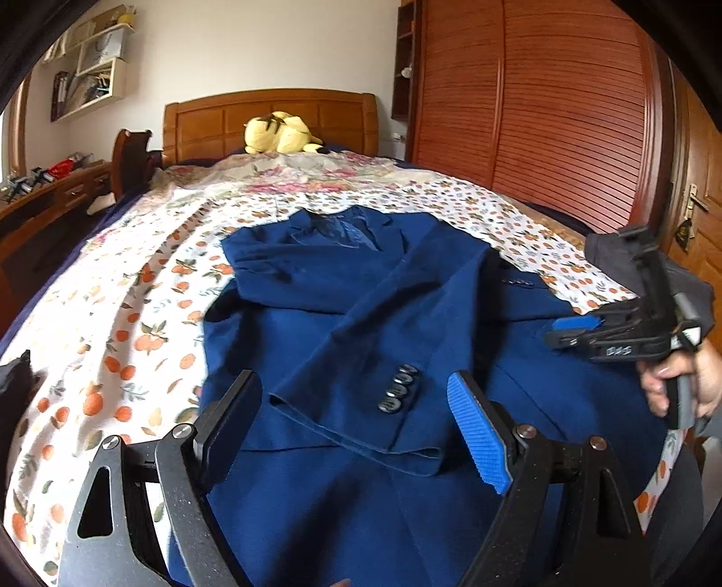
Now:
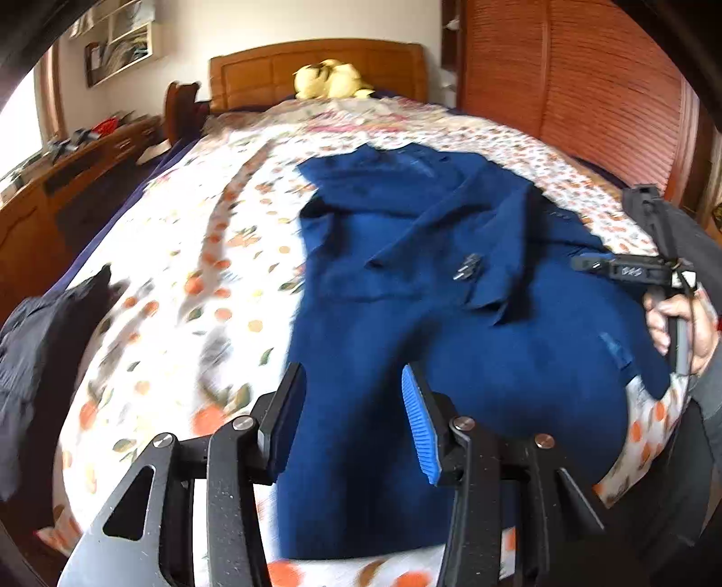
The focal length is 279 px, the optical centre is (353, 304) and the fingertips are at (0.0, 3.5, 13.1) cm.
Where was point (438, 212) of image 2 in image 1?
[369, 306]
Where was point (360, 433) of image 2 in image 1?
out of view
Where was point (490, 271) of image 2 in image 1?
[428, 389]
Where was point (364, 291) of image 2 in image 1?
[266, 439]
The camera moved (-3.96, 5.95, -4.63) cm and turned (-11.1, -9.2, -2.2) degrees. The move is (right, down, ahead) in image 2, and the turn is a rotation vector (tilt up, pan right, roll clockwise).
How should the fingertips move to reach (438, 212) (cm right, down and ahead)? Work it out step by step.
Match in image 1: (369, 306)
Lens distortion: too large to triangulate
Depth ≈ 30.1 cm
Right of the camera ≈ 9.9 cm
Down from the camera ≈ -10.6 cm
Offset = (right, down, depth) − fingertips = (9.9, -10.6, 30.1) − (0.0, 3.5, 13.1) = (9.9, -14.1, 17.0) cm
Between the fingers? no
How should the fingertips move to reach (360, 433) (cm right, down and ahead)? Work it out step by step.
Match in image 1: out of view, so can't triangulate
Depth ≈ 13.1 cm
Right of the camera ≈ 0.4 cm
Down from the camera ≈ 6.6 cm
Offset = (right, down, depth) − fingertips = (0.4, 6.6, 13.1) − (0.0, 3.5, 13.1) = (0.4, 3.1, 0.0) cm
Between the fingers? no
